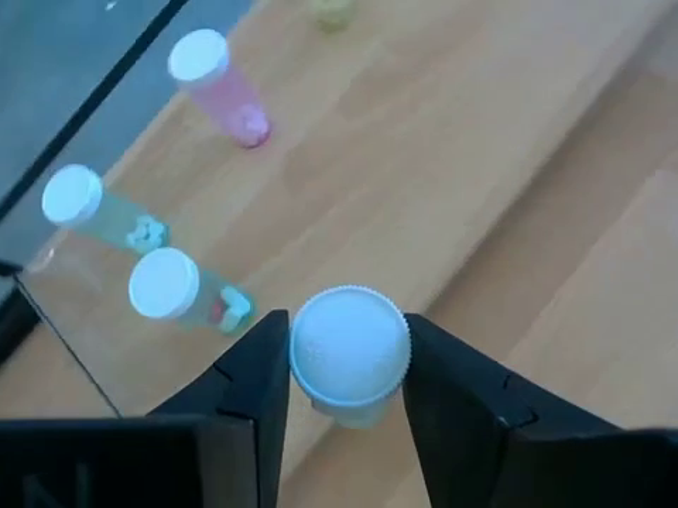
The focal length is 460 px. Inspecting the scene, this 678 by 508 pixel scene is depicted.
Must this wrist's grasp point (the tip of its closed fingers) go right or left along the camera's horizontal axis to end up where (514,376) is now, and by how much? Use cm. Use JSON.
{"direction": "right", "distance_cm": 2.5}

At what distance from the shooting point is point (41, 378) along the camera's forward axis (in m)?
0.286

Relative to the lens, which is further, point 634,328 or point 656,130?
point 656,130

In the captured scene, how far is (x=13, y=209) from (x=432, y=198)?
1.756 metres

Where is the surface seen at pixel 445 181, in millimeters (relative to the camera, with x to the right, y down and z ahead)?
(49, -34, 215)

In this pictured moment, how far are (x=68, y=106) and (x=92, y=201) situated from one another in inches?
68.35

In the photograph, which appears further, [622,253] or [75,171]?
[622,253]

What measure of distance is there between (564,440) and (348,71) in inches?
9.07

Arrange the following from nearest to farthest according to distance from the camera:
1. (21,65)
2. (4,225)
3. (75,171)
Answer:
(75,171)
(4,225)
(21,65)

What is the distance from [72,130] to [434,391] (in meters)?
1.822

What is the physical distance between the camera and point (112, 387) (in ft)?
0.733

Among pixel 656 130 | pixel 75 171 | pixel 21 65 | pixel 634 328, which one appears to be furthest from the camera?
pixel 21 65

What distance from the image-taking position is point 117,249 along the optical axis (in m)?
0.247

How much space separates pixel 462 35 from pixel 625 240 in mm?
130

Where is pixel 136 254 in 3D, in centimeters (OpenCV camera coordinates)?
(-11.1, 0.0, 24.2)

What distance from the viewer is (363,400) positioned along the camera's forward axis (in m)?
0.091

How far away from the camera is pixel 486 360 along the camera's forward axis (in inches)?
3.15

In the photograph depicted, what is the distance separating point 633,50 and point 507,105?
5.8cm

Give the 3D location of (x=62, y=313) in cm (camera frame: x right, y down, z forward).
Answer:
(-15.5, 3.4, 24.4)

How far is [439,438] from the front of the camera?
3.13 inches

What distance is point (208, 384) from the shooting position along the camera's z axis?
0.223ft

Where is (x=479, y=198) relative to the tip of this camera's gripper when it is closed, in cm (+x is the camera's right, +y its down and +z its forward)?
(6.0, -4.5, 10.0)

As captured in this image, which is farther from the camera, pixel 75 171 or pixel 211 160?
pixel 211 160

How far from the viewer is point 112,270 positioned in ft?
0.803

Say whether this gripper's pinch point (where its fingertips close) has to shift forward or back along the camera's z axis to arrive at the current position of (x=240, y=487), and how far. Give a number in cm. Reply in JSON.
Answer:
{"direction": "back", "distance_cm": 5.8}

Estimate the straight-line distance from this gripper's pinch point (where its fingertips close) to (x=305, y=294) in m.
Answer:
0.107

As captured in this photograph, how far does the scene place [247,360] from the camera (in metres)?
0.077
